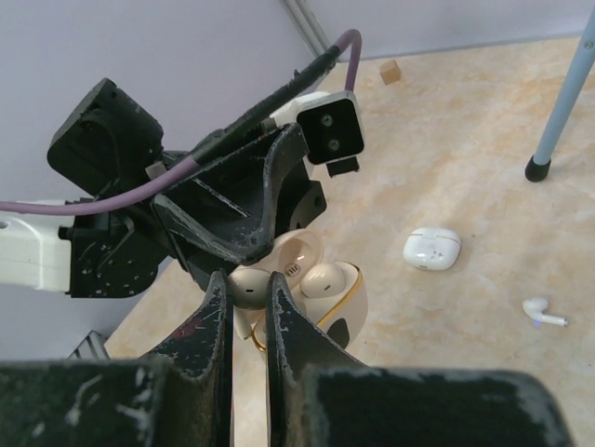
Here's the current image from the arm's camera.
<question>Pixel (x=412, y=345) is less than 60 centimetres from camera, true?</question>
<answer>yes</answer>
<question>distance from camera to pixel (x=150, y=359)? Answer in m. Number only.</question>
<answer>0.034</answer>
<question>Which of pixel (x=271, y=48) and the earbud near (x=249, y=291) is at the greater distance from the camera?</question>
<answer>pixel (x=271, y=48)</answer>
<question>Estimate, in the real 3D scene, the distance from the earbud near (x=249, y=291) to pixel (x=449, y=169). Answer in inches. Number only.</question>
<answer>16.9</answer>
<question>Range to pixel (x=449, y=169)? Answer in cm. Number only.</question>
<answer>49.4</answer>
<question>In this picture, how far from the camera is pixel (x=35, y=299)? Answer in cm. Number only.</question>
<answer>64.5</answer>
